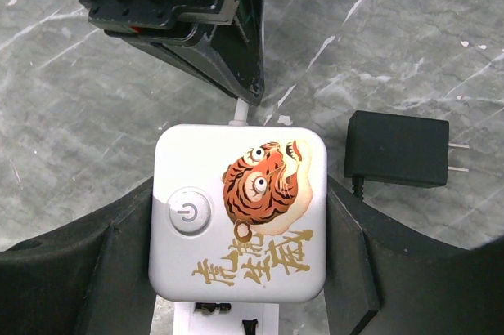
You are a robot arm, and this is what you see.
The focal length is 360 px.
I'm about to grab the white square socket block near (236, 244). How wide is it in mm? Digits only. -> 54
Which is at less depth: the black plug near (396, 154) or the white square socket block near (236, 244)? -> white square socket block
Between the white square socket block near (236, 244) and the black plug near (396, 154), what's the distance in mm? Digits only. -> 108
